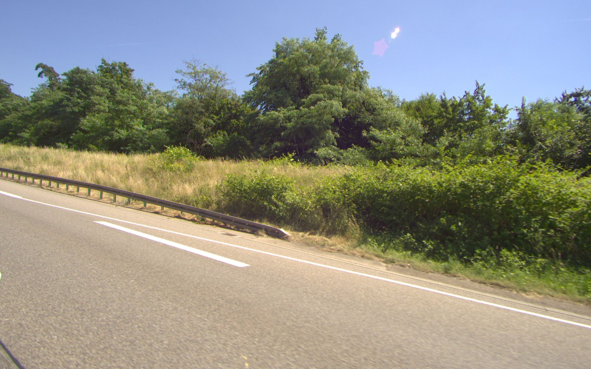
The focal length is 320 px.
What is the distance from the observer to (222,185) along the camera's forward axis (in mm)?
15319

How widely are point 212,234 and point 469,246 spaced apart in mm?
7778

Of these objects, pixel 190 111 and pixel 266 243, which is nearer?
pixel 266 243

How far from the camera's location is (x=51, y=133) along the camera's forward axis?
57347 millimetres

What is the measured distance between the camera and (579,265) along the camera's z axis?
26.8 ft

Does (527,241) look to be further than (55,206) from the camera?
No

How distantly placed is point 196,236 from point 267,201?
4388 millimetres

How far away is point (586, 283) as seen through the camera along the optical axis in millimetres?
7183

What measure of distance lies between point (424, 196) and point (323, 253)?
14.2 ft

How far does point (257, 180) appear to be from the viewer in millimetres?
13364

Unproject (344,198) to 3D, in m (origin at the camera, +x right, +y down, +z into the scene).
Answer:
(1.78, 0.48, 11.38)

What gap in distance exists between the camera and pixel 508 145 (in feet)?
65.3

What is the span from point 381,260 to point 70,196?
17499 mm

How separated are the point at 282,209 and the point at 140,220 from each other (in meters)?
5.19

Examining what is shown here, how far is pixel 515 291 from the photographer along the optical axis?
7.03m

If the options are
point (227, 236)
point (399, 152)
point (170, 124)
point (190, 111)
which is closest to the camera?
point (227, 236)

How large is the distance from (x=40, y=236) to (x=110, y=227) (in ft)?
7.71

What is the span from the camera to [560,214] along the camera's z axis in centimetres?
958

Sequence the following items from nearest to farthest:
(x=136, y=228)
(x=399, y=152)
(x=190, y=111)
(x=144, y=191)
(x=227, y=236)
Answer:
(x=136, y=228) → (x=227, y=236) → (x=144, y=191) → (x=399, y=152) → (x=190, y=111)

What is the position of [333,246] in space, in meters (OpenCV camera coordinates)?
(1.18, 1.87, 9.84)

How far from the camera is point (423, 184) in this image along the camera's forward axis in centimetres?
1038

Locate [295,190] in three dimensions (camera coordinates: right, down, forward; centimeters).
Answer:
(1, 23, 1193)

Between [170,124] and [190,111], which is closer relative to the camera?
[190,111]
